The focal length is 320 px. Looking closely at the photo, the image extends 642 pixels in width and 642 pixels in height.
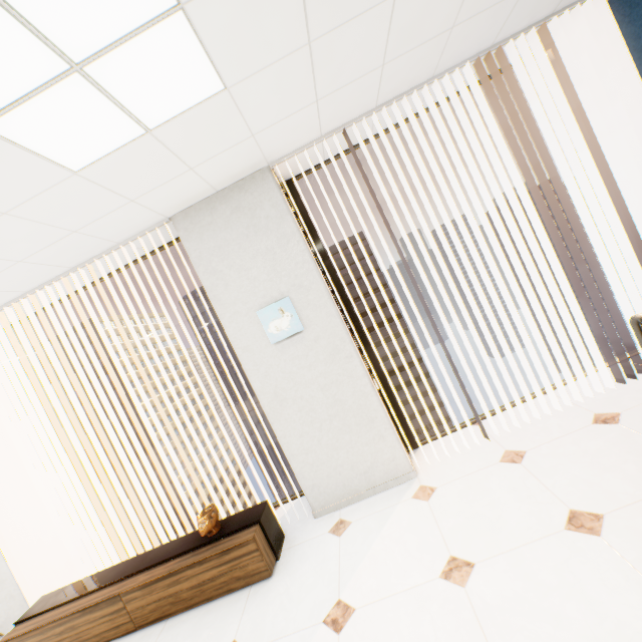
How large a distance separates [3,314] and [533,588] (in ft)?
15.4

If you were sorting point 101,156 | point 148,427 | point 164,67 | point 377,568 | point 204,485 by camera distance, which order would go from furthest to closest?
point 204,485 → point 148,427 → point 377,568 → point 101,156 → point 164,67

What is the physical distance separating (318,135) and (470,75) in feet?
5.00

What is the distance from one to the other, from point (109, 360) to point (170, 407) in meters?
17.4

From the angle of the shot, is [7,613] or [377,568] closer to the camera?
[377,568]

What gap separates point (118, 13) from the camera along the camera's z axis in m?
1.19

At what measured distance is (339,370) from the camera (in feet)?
9.28

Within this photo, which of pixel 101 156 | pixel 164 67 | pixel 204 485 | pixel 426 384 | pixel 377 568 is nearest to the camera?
pixel 164 67

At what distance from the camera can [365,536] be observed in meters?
2.43

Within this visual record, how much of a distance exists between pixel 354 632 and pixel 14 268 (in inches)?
134

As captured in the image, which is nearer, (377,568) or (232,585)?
(377,568)

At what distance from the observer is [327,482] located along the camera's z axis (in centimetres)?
290

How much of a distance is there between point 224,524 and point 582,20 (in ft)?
17.7

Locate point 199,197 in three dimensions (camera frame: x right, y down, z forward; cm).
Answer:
(-104, -105, 273)

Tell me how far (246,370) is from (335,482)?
1286 mm

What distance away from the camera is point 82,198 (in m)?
2.08

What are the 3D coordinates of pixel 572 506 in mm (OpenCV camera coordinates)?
(1488, 1096, 1901)

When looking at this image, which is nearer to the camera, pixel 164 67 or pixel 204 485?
pixel 164 67

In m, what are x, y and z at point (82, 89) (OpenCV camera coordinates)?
(-1.04, -1.01, 1.40)

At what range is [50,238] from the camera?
7.64ft

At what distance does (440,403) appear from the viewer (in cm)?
5931

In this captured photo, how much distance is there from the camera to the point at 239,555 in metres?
2.46

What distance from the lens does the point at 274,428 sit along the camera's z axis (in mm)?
2900
